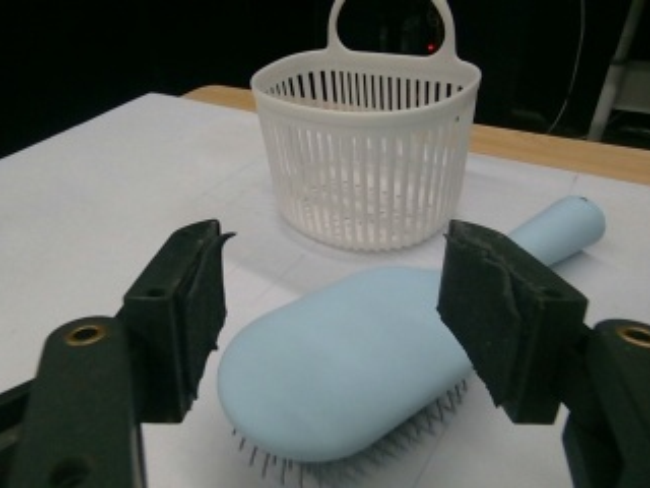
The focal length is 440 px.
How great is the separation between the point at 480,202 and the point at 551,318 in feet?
0.811

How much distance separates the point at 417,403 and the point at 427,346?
2.2cm

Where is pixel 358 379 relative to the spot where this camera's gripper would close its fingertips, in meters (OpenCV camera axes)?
(0.010, 0.042, 0.045)

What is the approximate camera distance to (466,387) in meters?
0.197

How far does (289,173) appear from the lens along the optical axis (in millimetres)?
268

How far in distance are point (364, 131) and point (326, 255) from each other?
0.291 ft

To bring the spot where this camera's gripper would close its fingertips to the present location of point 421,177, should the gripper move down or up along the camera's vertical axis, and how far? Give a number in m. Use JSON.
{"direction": "up", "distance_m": 0.042}

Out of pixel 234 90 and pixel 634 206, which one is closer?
pixel 634 206

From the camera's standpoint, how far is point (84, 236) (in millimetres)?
319

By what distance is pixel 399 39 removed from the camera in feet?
5.803

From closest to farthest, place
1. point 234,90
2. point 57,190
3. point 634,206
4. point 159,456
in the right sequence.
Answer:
1. point 159,456
2. point 634,206
3. point 57,190
4. point 234,90

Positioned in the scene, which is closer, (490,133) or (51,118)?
(490,133)

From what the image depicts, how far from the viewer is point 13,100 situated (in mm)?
639

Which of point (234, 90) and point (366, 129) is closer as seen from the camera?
point (366, 129)

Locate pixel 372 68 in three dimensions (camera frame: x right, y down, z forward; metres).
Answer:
(0.031, -0.115, 0.291)

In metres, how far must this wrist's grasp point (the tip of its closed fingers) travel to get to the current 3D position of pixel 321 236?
0.168

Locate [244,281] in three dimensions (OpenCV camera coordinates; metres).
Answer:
(-0.049, 0.023, 0.264)

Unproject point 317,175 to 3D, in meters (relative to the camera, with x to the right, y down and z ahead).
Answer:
(-0.004, -0.038, 0.250)

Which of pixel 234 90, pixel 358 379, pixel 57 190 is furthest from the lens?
pixel 234 90

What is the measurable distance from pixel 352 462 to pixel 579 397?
0.400ft

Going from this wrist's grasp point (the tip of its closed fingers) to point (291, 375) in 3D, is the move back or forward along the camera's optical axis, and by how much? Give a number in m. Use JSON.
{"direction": "forward", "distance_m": 0.048}

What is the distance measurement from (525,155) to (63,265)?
37.3 cm

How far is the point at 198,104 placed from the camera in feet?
1.718

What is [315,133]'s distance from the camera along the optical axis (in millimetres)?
230

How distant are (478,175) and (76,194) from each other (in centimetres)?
33.5

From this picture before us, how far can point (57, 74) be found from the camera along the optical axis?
69.3 centimetres

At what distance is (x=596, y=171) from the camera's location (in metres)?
0.359
